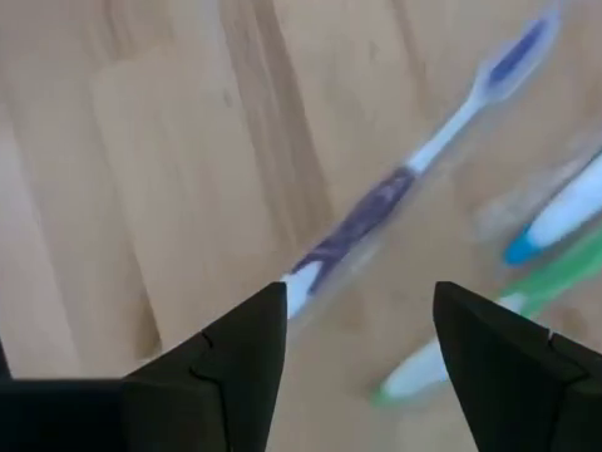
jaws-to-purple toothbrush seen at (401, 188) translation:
0.02 m to the right, then 0.01 m up, then 0.06 m forward
